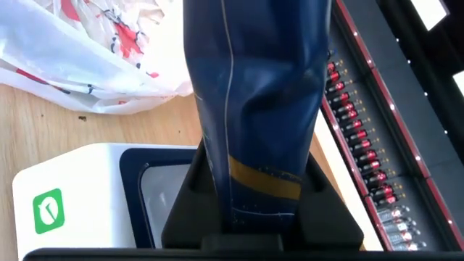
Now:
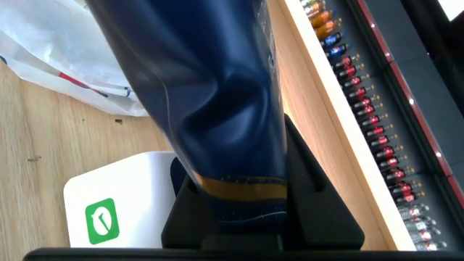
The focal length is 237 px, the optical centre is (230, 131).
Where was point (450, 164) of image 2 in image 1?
[428, 167]
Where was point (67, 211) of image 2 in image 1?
[16, 202]
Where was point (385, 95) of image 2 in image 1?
[367, 100]
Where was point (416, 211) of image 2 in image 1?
[397, 212]
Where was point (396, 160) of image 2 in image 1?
[378, 163]
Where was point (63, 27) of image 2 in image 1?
[18, 23]
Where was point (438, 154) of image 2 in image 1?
[418, 158]
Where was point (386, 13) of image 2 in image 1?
[368, 21]
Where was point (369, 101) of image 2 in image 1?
[352, 105]
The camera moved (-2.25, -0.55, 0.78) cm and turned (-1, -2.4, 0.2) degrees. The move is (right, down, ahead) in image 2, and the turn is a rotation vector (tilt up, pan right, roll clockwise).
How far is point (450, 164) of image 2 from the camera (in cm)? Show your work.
Match in image 1: (428, 167)
Lens distortion: small
With the camera's turn undone = (428, 167) rotated by (1, 2.4, -0.2) degrees = (445, 163)
Shift in x = 445 - 450 = -5 px, too small to triangulate
Depth by eye ≈ 167.5 cm
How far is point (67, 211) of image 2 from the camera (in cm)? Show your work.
Match in image 1: (16, 202)
Lens distortion: small
With the camera's turn undone = (16, 202) rotated by (1, 2.4, -0.2) degrees = (35, 196)
Shift in x = 35 - 67 = -32 px
Pixels from centre = 35 - 230 = -195 px
Depth = (focal length × move right - pixels from centre × move ahead) / shift = (237 × (-2.25) - (-195) × 0.78) / (-32) = (-533.25 - (-152.1)) / (-32) = -381.15 / (-32) = 11.9 cm
